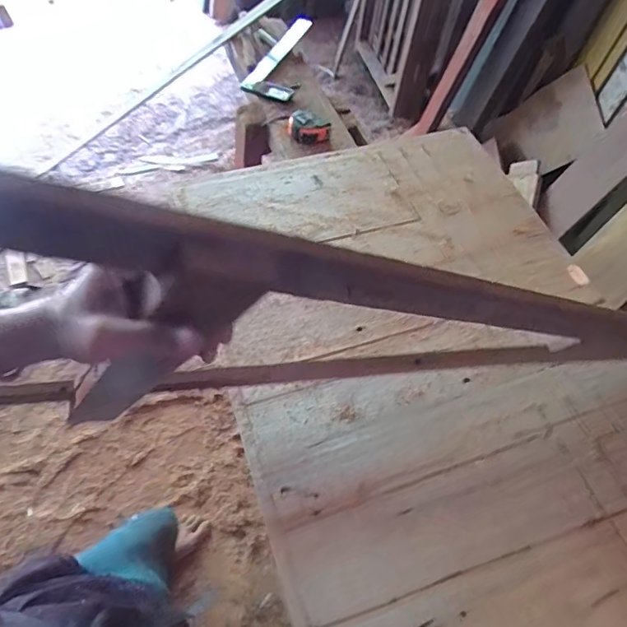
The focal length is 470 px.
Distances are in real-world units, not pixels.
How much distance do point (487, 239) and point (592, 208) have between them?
0.679 m

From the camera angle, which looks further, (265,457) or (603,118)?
(603,118)

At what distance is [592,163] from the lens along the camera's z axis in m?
1.265

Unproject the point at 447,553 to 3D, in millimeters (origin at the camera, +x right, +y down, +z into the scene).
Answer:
(155, 278, 547)

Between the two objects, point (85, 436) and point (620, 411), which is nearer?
point (620, 411)

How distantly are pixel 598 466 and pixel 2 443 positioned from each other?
53.90 inches

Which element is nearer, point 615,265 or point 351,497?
point 351,497

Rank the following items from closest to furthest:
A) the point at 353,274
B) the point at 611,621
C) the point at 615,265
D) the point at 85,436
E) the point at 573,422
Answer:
1. the point at 353,274
2. the point at 611,621
3. the point at 573,422
4. the point at 615,265
5. the point at 85,436

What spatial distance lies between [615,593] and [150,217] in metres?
0.637

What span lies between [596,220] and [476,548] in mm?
1060

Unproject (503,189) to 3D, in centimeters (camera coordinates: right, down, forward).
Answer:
(34.3, -22.3, 85.0)

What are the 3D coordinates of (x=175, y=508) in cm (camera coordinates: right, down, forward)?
(-36.7, 51.8, 125.3)

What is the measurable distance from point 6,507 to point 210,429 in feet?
1.741

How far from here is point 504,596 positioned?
528mm

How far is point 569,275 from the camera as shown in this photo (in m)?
0.769

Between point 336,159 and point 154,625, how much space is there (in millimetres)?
751

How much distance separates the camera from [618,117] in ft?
3.926

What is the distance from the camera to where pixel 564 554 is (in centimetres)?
55.5

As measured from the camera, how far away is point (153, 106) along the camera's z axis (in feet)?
6.113

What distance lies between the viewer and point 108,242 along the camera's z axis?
0.243 metres

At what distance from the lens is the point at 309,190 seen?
0.831m

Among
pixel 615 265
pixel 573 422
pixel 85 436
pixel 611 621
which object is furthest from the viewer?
pixel 85 436

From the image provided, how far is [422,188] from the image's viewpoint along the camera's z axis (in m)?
0.841
